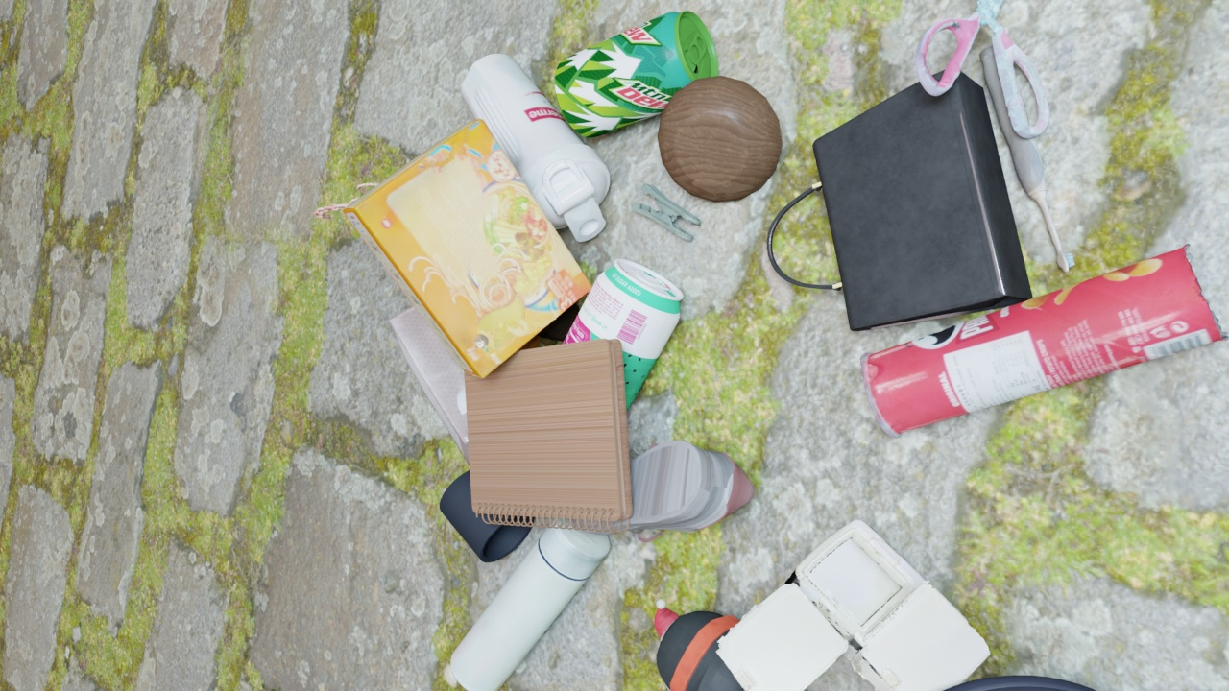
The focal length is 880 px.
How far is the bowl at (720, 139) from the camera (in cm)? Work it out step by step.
Edge pixels: (719, 76), (719, 202)
Actual span parallel to the image plane ≈ 11.4 cm
Span in the image = 202 - 76 = 126 px
Distance from the camera = focal length × actual span / span in the image = 880 × 11.4 / 126 = 79.6 cm
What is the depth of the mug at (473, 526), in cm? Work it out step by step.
Edge pixels: (445, 489), (513, 550)
Actual span parallel to the image plane ≈ 10.0 cm
Span in the image = √((513 - 445)² + (550 - 489)²) = 91 px
Distance from the camera = focal length × actual span / span in the image = 880 × 10.0 / 91 = 96.7 cm
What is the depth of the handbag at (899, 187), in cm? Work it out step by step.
Edge pixels: (767, 245), (1006, 190)
Actual span parallel to the image plane ≈ 20.2 cm
Span in the image = √((1006 - 767)² + (245 - 190)²) = 245 px
Distance from the camera = focal length × actual span / span in the image = 880 × 20.2 / 245 = 72.6 cm
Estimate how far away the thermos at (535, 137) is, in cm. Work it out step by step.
Edge pixels: (479, 58), (603, 230)
Actual span parallel to the image plane ≈ 22.2 cm
Span in the image = √((603 - 479)² + (230 - 58)²) = 212 px
Distance from the camera = focal length × actual span / span in the image = 880 × 22.2 / 212 = 92.2 cm
